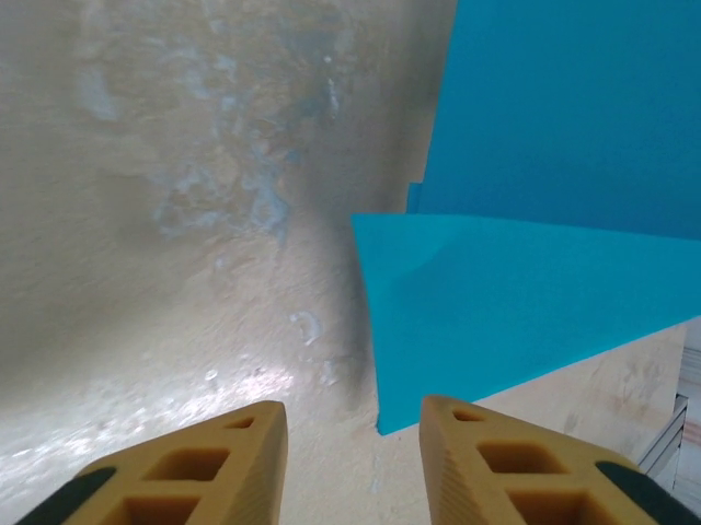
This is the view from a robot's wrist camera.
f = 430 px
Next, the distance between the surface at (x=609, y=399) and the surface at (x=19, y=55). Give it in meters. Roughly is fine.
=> 0.45 m
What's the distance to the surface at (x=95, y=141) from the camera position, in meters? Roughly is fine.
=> 0.10 m
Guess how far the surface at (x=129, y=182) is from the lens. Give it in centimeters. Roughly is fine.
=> 11 cm
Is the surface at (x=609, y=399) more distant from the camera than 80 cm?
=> nope
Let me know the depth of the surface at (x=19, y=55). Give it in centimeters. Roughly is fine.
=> 9 cm
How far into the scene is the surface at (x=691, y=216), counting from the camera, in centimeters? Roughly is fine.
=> 11 cm
